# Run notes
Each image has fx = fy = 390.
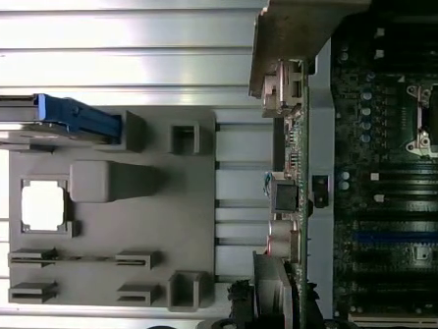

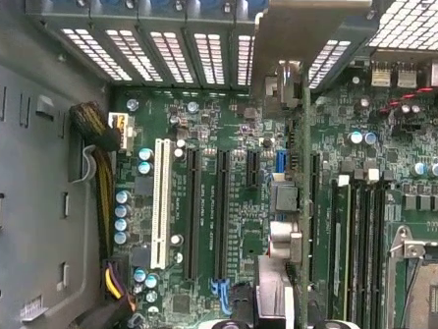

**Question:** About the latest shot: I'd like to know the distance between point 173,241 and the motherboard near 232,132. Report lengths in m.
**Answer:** 0.085 m

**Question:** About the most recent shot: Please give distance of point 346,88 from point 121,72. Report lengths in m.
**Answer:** 0.152 m

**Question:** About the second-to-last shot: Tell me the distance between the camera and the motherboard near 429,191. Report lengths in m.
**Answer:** 0.360 m

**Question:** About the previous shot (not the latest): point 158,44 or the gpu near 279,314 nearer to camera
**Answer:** the gpu near 279,314

